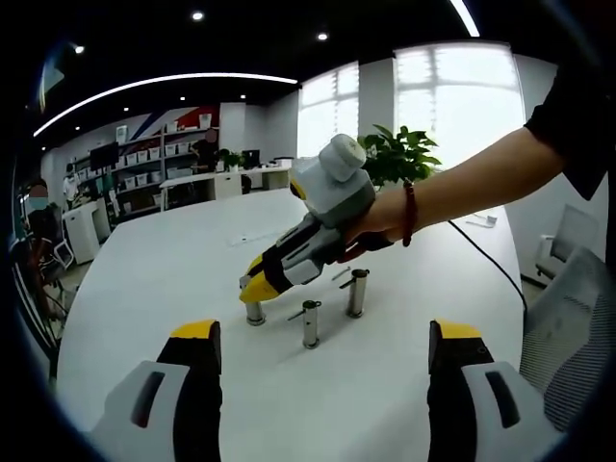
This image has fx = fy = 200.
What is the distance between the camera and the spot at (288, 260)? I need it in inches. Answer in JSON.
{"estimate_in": 8.1}
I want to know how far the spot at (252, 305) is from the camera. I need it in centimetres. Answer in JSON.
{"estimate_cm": 22.5}
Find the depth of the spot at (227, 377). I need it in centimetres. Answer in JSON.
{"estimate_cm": 15.6}
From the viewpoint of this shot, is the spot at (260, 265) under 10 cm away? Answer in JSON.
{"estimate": false}
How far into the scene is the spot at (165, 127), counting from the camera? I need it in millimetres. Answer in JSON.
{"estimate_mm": 3416}
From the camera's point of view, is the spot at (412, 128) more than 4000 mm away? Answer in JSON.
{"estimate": false}
